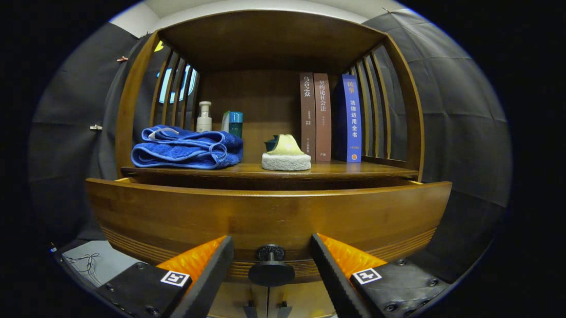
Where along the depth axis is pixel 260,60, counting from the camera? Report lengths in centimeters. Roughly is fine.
46 centimeters

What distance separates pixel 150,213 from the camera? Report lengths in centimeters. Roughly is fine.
12 centimeters

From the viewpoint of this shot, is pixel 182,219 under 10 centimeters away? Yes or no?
no

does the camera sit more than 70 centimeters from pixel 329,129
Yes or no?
no

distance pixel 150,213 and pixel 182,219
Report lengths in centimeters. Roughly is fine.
4 centimeters

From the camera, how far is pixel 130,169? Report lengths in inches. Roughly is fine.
7 inches

